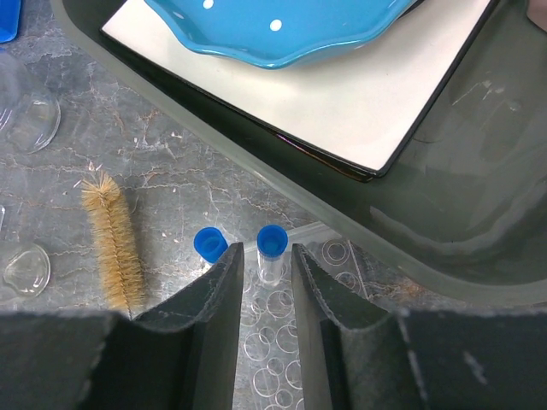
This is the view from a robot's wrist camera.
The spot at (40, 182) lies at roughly 267 mm from the camera.
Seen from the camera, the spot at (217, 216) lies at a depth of 233 mm.
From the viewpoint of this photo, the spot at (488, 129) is 203 mm away.
